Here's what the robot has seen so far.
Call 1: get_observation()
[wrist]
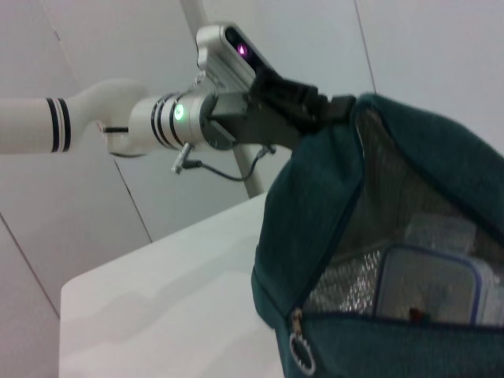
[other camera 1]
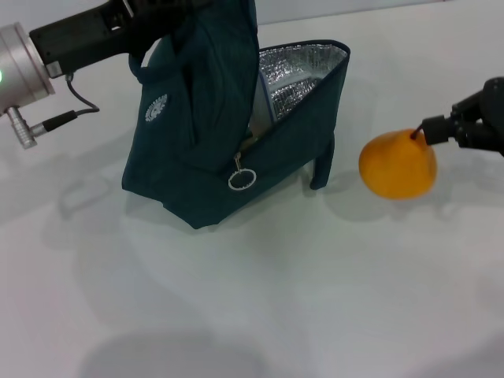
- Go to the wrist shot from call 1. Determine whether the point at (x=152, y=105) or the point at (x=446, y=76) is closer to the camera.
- Going with the point at (x=152, y=105).
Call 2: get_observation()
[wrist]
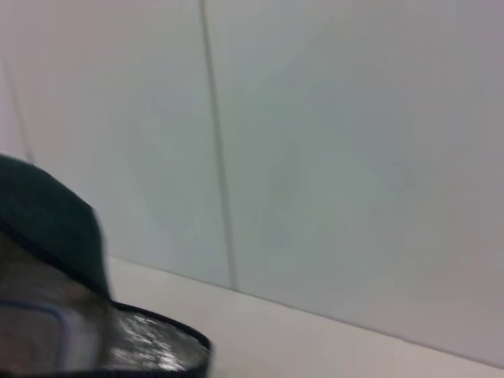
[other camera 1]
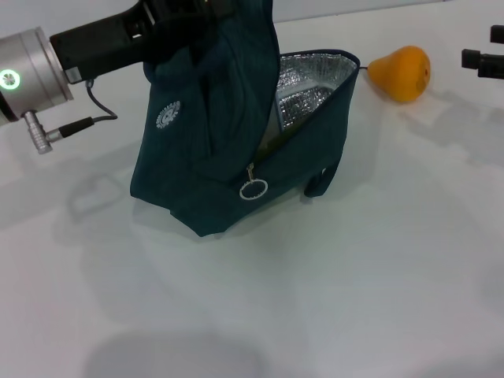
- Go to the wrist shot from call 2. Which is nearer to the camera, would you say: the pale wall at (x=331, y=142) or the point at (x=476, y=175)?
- The point at (x=476, y=175) is the nearer one.
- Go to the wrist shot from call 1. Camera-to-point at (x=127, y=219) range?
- Looks like 150.5 centimetres.
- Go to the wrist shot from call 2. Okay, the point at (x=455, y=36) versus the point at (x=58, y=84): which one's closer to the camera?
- The point at (x=455, y=36) is closer.
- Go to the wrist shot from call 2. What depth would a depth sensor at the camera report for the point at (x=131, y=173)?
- The point at (x=131, y=173) sits about 56.9 centimetres away.
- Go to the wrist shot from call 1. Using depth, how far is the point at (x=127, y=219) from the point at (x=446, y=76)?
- I'd say 114.6 centimetres.
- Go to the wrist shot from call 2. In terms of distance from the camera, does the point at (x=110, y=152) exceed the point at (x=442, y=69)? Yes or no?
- Yes.
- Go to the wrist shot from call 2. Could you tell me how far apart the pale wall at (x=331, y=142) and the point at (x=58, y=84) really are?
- The distance is about 36.5 centimetres.
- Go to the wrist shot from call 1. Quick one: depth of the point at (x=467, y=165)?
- It's 29.2 centimetres away.
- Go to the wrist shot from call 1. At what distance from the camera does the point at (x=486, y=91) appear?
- I'd estimate 53.3 centimetres.
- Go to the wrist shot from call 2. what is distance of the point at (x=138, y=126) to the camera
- Depth: 53.5 centimetres.
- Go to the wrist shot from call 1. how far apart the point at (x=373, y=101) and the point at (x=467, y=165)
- I get 7.0 centimetres.
